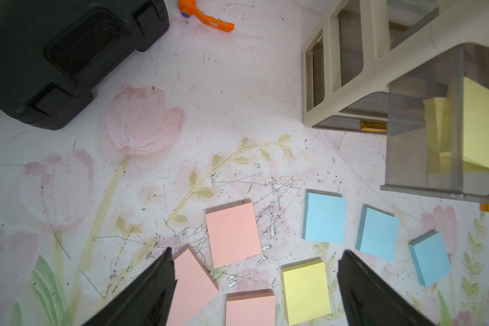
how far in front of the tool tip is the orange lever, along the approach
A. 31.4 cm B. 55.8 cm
A
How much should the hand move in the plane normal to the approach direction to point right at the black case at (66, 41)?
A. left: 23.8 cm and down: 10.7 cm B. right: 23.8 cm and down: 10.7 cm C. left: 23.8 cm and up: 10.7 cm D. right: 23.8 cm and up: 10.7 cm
C
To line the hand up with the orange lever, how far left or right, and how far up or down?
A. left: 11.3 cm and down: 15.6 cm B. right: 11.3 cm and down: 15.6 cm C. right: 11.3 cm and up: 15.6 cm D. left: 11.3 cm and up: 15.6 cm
D
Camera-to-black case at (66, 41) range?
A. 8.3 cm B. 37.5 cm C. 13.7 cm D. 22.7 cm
D
